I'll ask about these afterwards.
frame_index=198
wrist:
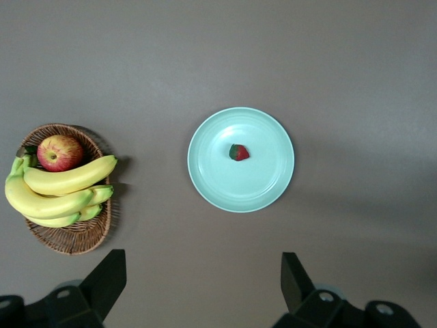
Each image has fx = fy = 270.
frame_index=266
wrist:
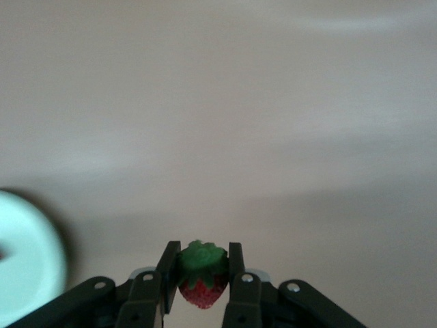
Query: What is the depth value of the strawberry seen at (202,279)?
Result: About 13.2 cm
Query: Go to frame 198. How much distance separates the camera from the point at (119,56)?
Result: About 51.1 cm
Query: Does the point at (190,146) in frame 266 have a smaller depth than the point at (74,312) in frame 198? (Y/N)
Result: N
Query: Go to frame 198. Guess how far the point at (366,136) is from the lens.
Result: About 48.1 cm
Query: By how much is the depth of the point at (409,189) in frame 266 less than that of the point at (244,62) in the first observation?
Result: 15.5 cm
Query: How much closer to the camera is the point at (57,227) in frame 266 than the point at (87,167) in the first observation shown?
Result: 14.7 cm
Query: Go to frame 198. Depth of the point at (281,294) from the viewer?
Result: About 55.5 cm
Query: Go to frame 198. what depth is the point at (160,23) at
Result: About 49.2 cm
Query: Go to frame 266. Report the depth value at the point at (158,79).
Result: About 32.9 cm
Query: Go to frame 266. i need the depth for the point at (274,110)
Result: About 32.9 cm
